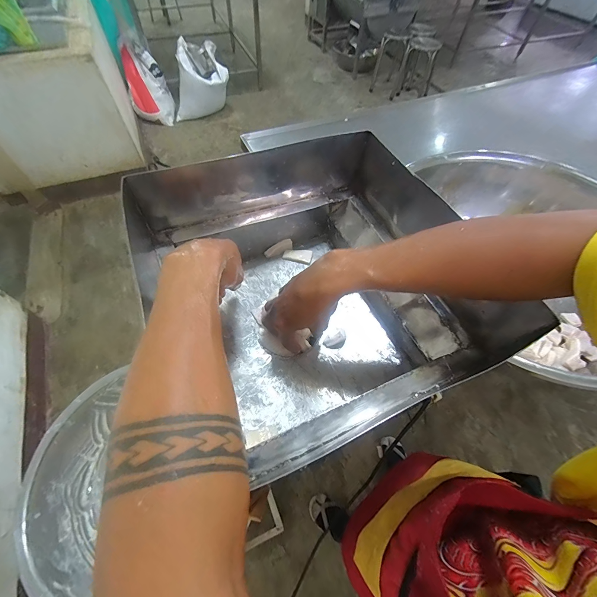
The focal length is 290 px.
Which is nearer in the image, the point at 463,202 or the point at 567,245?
the point at 567,245

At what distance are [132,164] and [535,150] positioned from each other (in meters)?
2.495

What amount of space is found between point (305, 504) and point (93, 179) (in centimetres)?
234.3

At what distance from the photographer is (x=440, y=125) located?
1576 millimetres

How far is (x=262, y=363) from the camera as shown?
430mm

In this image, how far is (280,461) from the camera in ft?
0.956

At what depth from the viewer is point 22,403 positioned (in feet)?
4.037

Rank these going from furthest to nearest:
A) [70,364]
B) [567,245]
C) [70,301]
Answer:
[70,301], [70,364], [567,245]

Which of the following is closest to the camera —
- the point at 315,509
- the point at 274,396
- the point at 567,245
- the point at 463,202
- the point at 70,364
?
the point at 567,245

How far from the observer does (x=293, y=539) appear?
1.111 m

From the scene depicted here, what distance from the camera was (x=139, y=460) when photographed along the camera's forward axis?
0.508 ft

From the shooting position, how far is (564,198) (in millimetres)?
812

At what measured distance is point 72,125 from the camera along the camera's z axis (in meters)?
1.765

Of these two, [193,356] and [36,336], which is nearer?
[193,356]

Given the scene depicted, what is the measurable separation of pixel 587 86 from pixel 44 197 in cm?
322.7

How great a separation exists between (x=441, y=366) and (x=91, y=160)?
2429 mm

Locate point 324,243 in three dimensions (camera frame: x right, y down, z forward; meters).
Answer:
(0.049, -0.103, 0.554)

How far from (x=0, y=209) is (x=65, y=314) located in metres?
1.013

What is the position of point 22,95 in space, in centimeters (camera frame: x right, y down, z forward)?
(-148.9, -109.3, 157.8)

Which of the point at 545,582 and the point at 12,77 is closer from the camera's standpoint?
the point at 545,582

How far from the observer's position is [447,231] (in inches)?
11.19

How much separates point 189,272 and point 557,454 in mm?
1743

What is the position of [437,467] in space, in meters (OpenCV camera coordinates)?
(0.292, 0.356, 0.616)
